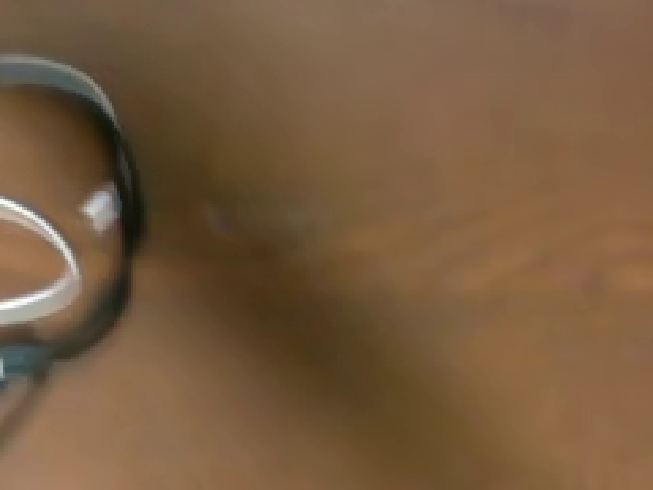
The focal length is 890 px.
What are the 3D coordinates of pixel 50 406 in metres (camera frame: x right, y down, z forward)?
(-0.143, 0.084, 0.440)

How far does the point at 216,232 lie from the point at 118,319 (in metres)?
0.080

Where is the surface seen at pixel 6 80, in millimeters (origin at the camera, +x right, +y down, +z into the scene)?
(-182, -96, 489)

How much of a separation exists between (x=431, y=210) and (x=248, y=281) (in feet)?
0.436

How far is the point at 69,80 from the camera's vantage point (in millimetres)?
506

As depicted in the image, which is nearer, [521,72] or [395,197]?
[395,197]

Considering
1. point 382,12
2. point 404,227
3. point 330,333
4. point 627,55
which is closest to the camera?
point 330,333

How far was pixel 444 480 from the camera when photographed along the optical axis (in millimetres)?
525

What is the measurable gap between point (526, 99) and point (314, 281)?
210mm

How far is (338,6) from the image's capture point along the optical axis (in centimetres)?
60.4

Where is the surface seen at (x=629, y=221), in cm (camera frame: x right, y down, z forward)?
(19.1, -1.3, 64.5)

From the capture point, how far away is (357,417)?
515 millimetres

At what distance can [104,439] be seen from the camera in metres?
0.447

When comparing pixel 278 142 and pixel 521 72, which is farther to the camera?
pixel 521 72

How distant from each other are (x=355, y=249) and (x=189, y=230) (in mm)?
103

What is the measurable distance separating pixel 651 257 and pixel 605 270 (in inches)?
1.53

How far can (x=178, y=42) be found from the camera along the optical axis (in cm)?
54.5

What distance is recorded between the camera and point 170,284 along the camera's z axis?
49.2 cm

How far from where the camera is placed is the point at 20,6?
19.98 inches

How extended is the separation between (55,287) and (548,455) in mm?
308

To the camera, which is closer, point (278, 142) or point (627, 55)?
point (278, 142)

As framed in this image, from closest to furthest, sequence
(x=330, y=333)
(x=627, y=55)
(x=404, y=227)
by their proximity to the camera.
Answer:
(x=330, y=333)
(x=404, y=227)
(x=627, y=55)

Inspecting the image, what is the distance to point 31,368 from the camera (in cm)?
44.2
